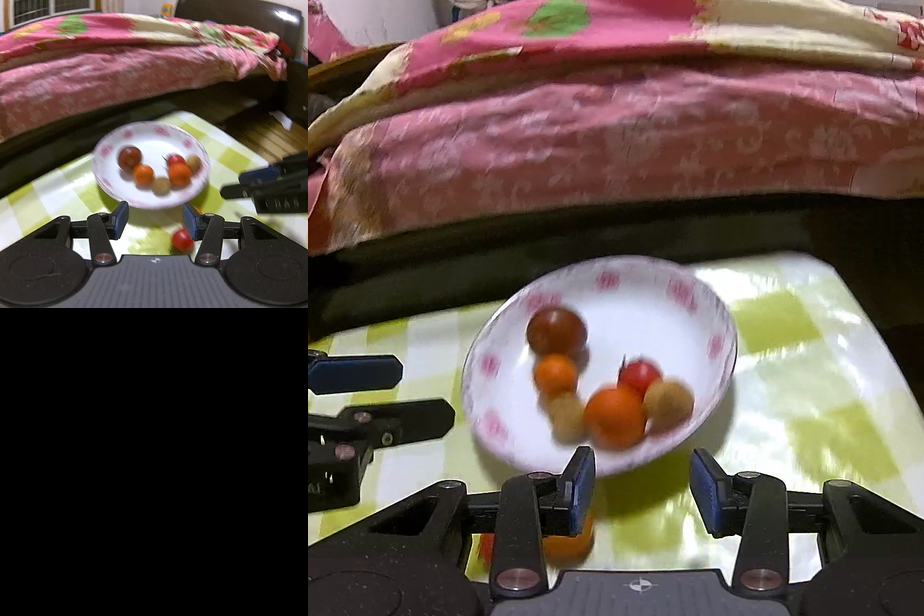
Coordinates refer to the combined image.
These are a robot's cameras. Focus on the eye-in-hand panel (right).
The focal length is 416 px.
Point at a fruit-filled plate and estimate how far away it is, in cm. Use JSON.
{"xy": [718, 320], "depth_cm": 26.1}
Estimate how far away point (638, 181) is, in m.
0.30
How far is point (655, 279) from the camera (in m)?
0.30
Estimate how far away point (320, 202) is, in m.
0.29
